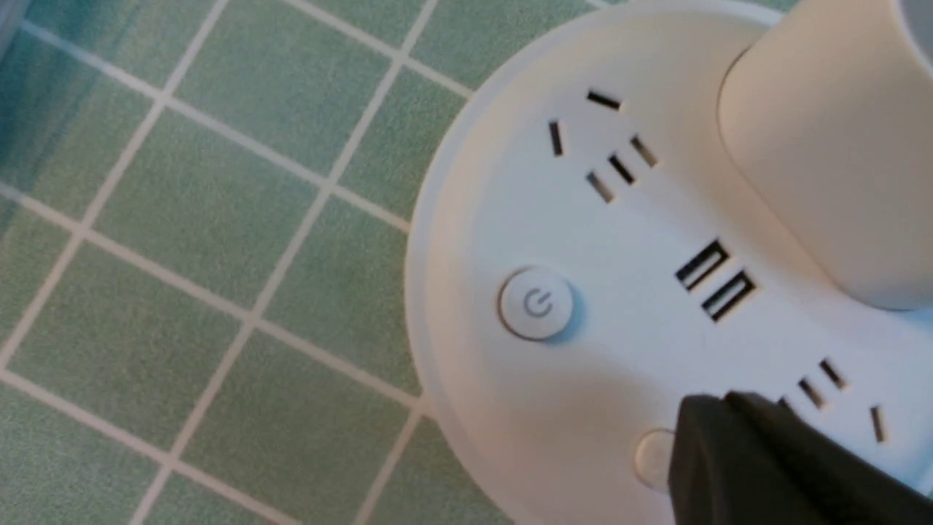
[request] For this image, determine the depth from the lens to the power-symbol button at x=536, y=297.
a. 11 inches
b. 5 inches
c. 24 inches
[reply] b
